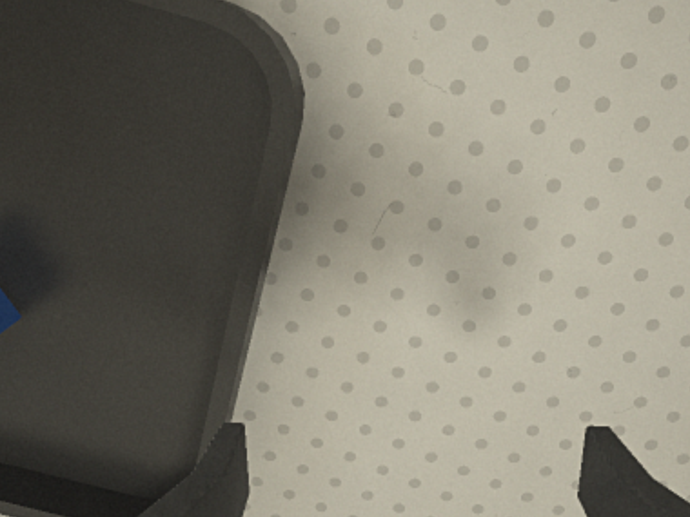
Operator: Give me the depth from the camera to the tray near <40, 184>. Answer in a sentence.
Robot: Looking through the camera, the tray near <40, 184> is about 172 mm away.
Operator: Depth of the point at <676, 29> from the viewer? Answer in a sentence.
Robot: The distance from the camera to the point at <676, 29> comes out to 148 mm.
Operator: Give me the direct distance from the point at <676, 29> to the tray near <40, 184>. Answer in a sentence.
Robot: A straight line from the point at <676, 29> to the tray near <40, 184> would be 188 mm long.
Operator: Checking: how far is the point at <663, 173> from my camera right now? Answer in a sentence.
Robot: The camera is separated from the point at <663, 173> by 162 mm.
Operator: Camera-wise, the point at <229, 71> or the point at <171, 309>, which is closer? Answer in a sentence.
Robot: From the camera's viewpoint, the closer of the point at <229, 71> and the point at <171, 309> is the point at <229, 71>.
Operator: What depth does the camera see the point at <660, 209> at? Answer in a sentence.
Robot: Looking through the camera, the point at <660, 209> is about 166 mm away.
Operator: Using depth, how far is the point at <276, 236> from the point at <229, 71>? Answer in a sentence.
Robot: The point at <276, 236> and the point at <229, 71> are 51 mm apart.
